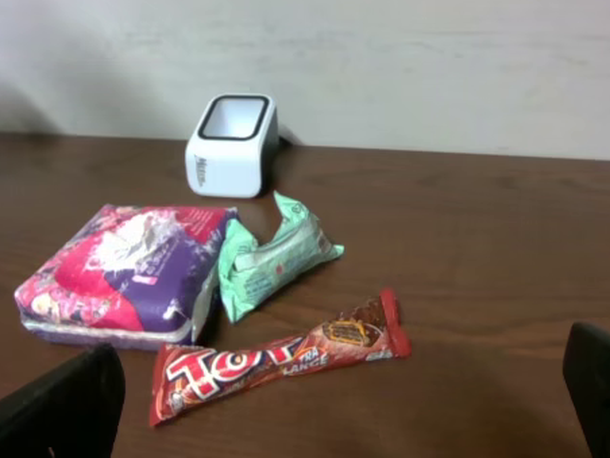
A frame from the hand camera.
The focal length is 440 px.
Before I do anything, I need to know how wide the purple pack at (122,288) is.
Answer: 12.7 cm
Distance between the purple pack at (122,288) and the green pack at (257,268) please
Answer: 9.2 cm
So how far away from us is the purple pack at (122,288) in this picture?
Answer: 28.8 cm
